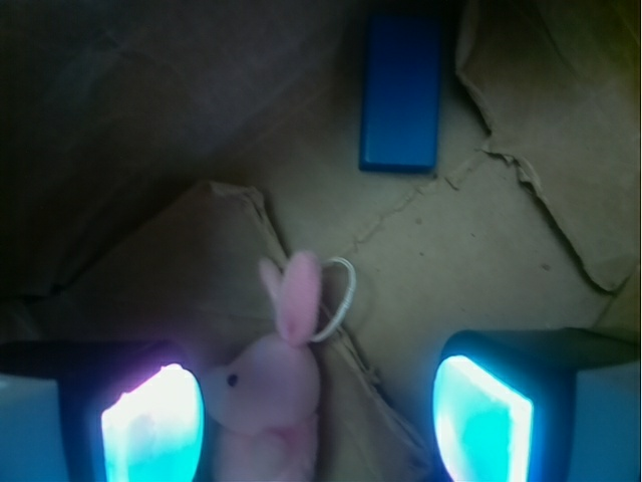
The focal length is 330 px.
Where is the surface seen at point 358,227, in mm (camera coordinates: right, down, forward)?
(24, -8, 151)

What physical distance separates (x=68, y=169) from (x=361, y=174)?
116 mm

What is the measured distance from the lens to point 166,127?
0.418ft

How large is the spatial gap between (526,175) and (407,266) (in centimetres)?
6.7

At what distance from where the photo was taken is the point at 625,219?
0.440 feet

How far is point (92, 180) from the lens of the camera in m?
0.120

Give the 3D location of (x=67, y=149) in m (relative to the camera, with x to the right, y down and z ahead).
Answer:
(-0.079, -0.032, 0.105)

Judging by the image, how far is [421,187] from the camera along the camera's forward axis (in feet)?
0.490

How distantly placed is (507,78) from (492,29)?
0.077 ft

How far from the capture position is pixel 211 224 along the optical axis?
0.481ft

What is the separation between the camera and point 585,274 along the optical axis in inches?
5.33

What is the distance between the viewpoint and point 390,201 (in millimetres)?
150

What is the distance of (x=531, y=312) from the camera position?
0.452 ft

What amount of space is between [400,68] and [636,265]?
136 mm

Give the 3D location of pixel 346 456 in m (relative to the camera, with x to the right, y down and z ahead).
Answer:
(0.018, 0.089, 0.136)

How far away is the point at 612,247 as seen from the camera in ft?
0.440

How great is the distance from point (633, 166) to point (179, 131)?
0.203 m

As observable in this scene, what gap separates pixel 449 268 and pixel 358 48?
0.109 m
